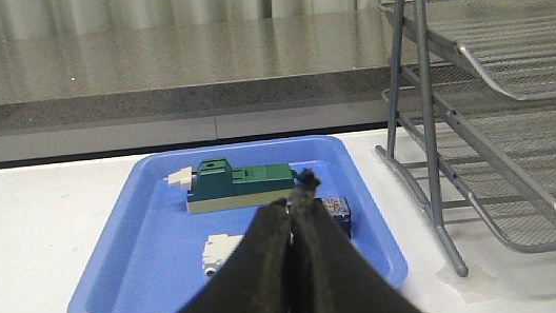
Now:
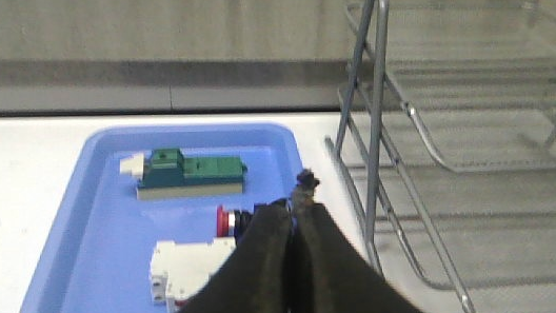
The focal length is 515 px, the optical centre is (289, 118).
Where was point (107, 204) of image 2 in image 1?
[157, 219]
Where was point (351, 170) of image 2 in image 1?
[410, 168]
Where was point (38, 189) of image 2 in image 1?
[88, 213]
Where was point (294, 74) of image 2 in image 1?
[336, 87]
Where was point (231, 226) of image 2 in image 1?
hidden
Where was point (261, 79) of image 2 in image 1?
[304, 96]
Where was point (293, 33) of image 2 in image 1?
[331, 54]
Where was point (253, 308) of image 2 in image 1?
on the gripper
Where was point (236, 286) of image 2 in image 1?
on the gripper
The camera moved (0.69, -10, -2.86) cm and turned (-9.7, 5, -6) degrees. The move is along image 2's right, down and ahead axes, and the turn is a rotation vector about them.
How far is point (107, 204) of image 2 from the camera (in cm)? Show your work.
In image 1: (157, 219)
Lens distortion: small
Without the rotation = (157, 219) rotated by (9.7, -5, 6) degrees = (105, 115)
Parallax in y = 115 - 204 = -89 px
Pixels from centre = 115 - 118 = -3 px
Depth = (focal length × move down - pixels from centre × move ahead) / parallax = (515 × (-10) - (-3) × (-2.86)) / (-89) = (-5150 - 8.58) / (-89) = -5158.58 / (-89) = 58.0 cm
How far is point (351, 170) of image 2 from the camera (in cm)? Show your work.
In image 1: (410, 168)
Lens distortion: small
Without the rotation = (410, 168) rotated by (9.7, -5, 6) degrees = (362, 90)
Parallax in y = 90 - 170 = -80 px
Pixels from centre = 90 - 118 = -28 px
Depth = (focal length × move down - pixels from centre × move ahead) / parallax = (515 × (-10) - (-28) × (-2.86)) / (-80) = (-5150 - 80.08) / (-80) = -5230.08 / (-80) = 65.4 cm
